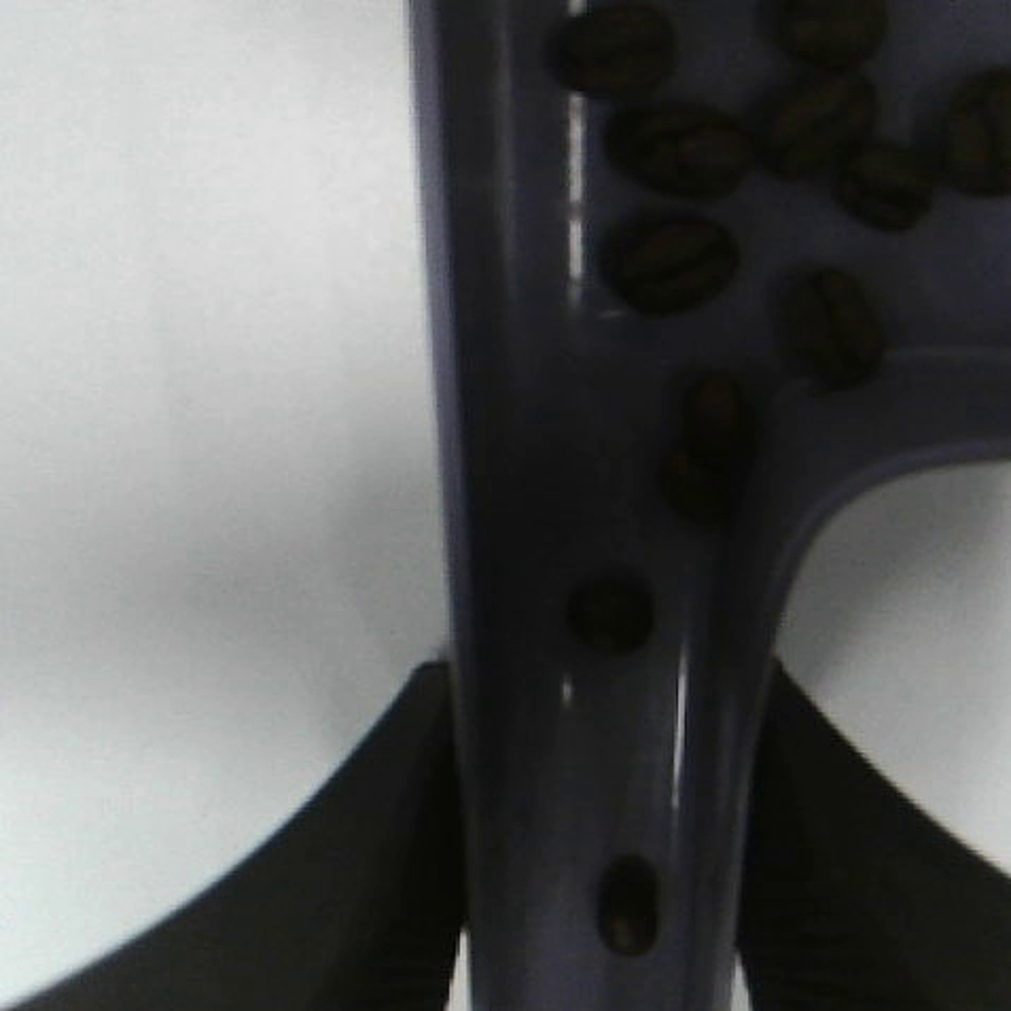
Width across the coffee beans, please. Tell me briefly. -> Roughly 0.4 inches.
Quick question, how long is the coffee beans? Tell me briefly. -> Around 0.6 inches long.
